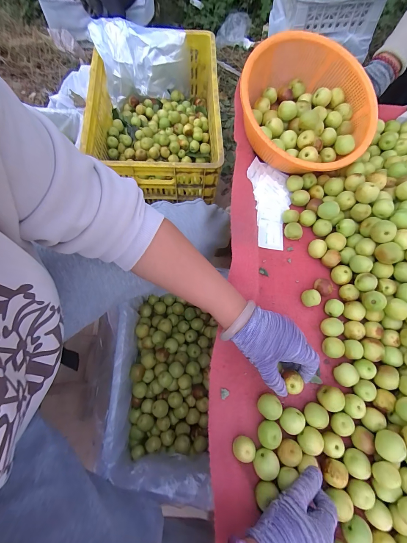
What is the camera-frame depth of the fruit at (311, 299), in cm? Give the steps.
Edge pixels: (300, 298), (321, 298)
Real size across the view ≈ 3.6 cm
Size in pixels = 321 - 300 = 21 px
Focal length ≈ 250 px
Distance from the camera = focal length · real size / size in pixels = 250 · 3.6 / 21 = 42.9 cm
